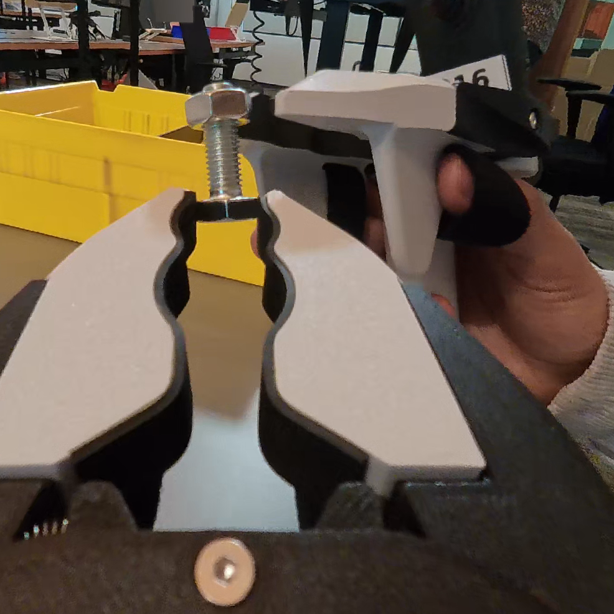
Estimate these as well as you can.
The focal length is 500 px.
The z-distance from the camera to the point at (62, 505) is 6.4 centimetres.
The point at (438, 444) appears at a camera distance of 7.3 centimetres.
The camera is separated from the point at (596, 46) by 460.9 centimetres.
